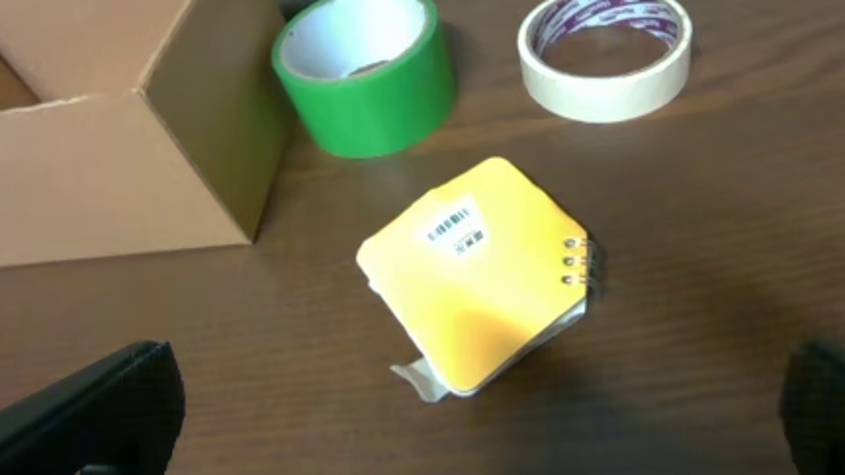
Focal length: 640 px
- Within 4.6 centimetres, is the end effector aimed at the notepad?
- no
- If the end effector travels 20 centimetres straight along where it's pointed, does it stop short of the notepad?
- no
